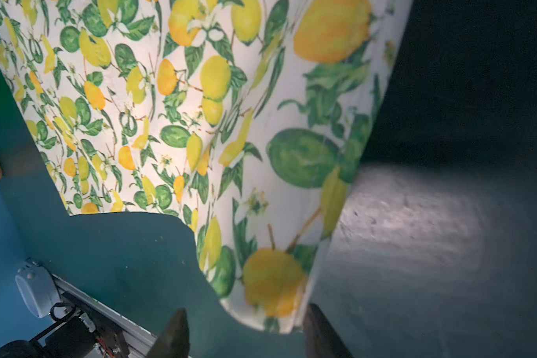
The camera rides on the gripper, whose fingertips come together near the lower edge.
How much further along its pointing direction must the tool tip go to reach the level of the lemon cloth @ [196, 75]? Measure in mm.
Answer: Approximately 103 mm.
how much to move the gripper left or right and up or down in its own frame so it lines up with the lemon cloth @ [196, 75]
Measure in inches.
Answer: Shift 1.2 in left and 2.8 in up.
